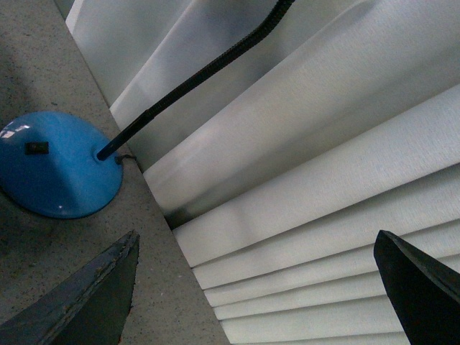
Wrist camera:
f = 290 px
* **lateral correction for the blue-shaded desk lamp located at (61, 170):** left
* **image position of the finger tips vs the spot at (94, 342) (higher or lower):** higher
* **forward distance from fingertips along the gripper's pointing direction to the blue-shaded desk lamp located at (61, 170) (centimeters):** 21
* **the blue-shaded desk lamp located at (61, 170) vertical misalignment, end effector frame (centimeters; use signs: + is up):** -9
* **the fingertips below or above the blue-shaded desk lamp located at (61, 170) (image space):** below
